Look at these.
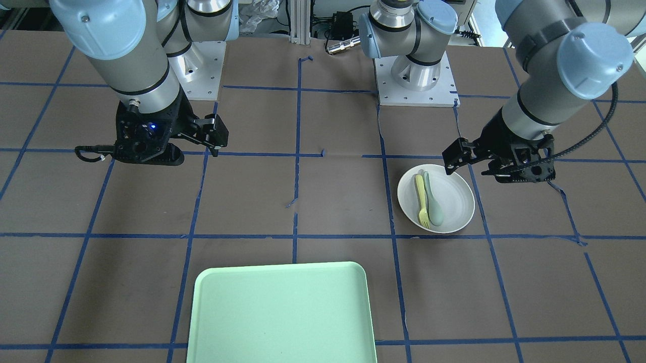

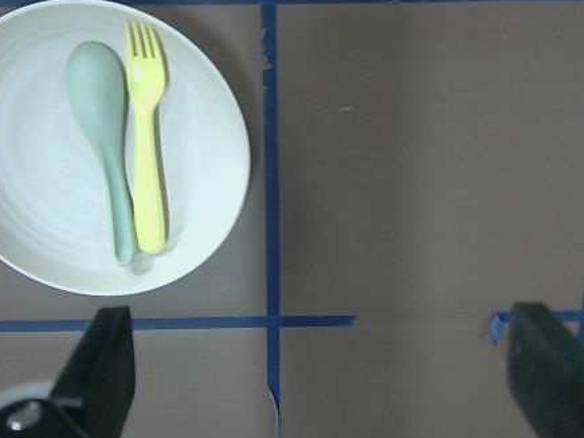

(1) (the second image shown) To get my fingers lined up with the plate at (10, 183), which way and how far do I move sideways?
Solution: left 197 mm
